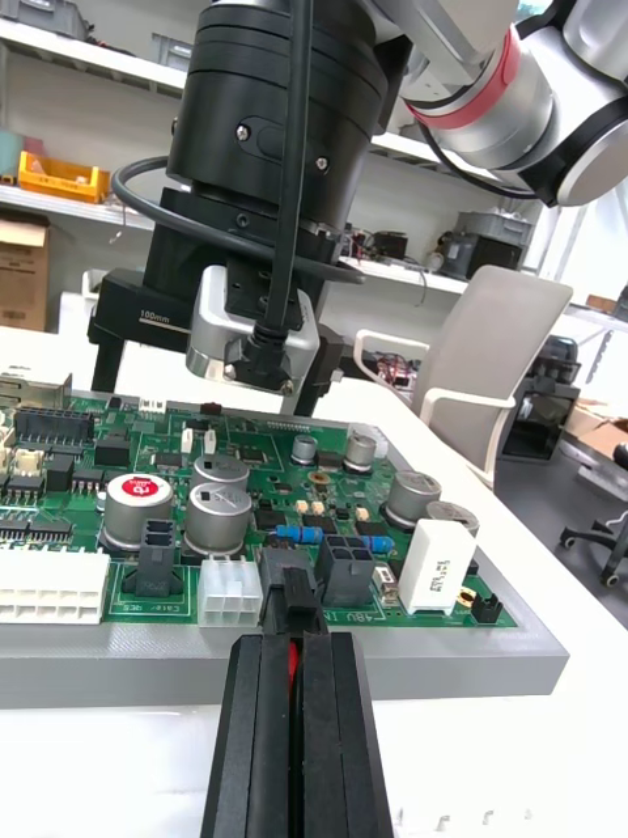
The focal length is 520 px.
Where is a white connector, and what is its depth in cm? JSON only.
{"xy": [26, 585], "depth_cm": 10.8}
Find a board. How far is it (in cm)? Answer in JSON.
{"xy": [274, 478], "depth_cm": 19.9}
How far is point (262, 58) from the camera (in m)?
0.181
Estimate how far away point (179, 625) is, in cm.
12.1
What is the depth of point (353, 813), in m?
0.069
